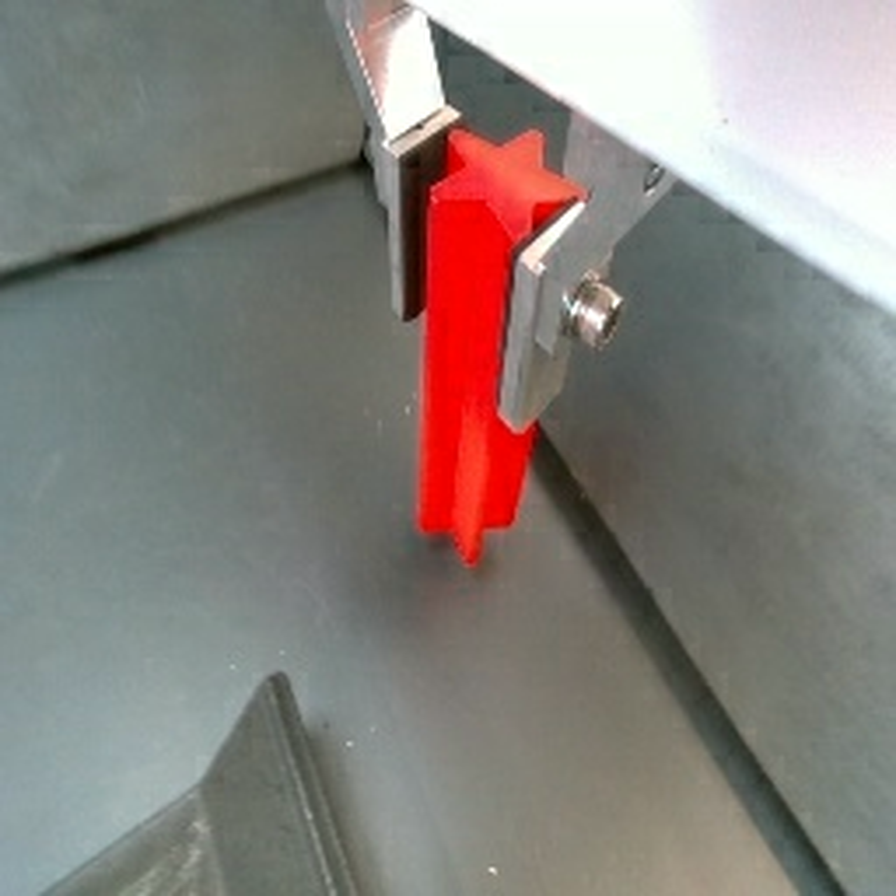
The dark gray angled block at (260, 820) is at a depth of 13.9 cm.
